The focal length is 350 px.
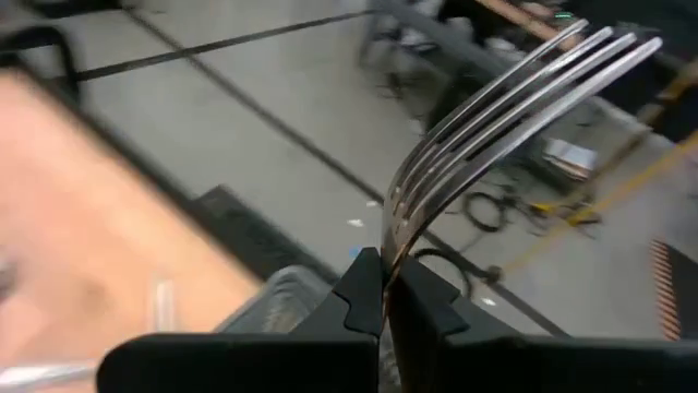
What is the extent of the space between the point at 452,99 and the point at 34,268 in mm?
2235

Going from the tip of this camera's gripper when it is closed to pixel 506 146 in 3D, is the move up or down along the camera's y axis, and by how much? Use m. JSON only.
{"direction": "up", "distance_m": 0.031}

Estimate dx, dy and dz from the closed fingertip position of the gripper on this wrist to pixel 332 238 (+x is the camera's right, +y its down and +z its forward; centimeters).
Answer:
(-9.3, 16.4, 148.5)

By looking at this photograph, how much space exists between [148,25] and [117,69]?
532 mm

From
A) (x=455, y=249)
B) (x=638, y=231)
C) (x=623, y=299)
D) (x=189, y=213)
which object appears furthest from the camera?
(x=638, y=231)

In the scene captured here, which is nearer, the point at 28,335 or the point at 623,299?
the point at 28,335

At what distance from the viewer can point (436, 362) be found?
0.197 feet

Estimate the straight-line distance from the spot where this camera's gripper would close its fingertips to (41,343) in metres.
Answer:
0.363

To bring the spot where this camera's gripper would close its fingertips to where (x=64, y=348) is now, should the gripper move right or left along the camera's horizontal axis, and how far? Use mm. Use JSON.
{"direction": "left", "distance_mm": 266}

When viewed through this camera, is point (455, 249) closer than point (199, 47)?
Yes

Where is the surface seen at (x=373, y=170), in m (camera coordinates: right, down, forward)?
(0.133, -0.155, 2.007)

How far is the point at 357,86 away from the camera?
254.0cm

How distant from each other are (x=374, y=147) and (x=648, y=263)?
2100mm

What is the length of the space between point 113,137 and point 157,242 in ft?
0.550

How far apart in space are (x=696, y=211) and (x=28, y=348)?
457.1 cm

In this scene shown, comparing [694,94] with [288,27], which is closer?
[694,94]

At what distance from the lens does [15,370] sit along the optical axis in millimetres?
290

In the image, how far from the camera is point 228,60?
2205mm

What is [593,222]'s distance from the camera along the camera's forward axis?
8.251ft

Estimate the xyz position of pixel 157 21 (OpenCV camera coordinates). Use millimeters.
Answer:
(-1225, -1123, 2214)

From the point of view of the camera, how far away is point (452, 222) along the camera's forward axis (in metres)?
1.966

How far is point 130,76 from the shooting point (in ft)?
5.924

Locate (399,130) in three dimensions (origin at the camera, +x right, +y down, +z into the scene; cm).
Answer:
(33.3, -45.5, 237.2)

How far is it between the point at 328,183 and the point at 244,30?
147.8 centimetres

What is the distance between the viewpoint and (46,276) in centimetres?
34.2

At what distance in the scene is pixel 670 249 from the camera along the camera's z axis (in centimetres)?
265.0

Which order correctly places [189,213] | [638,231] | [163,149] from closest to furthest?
[189,213], [163,149], [638,231]
